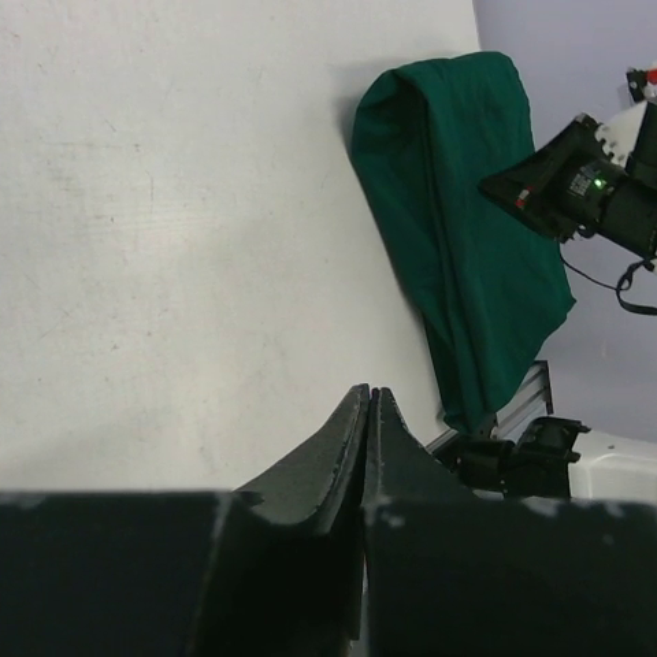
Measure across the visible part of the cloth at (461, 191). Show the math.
True size ≈ 33.6 cm
Edges: (415, 62), (526, 372)
Size in pixels = sqrt((526 - 415)^2 + (372 - 62)^2) = 329 px
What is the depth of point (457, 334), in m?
0.56
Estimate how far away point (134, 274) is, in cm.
33.9
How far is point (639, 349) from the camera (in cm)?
80.7
